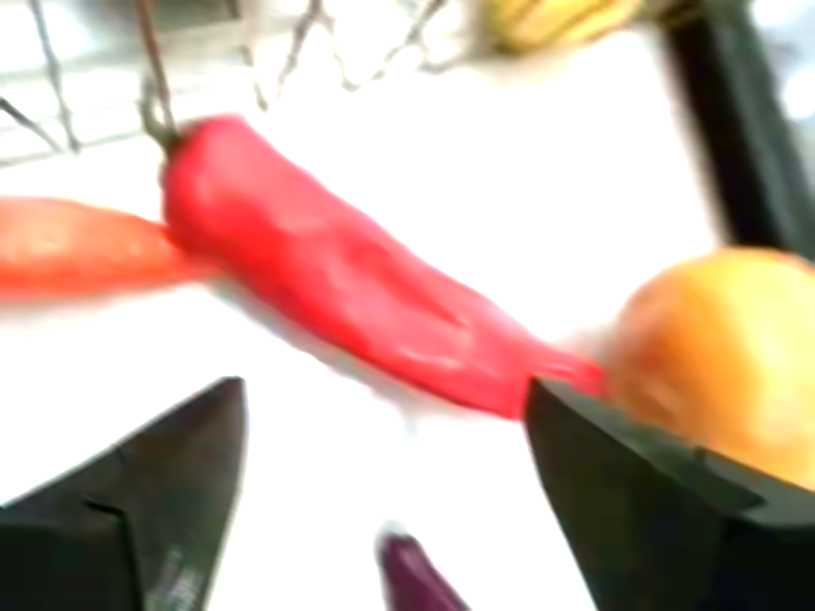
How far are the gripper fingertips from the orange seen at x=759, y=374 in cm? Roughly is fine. 10 cm
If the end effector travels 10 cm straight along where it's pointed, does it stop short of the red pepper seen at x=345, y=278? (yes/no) no
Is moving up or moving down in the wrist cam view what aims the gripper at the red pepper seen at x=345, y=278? up
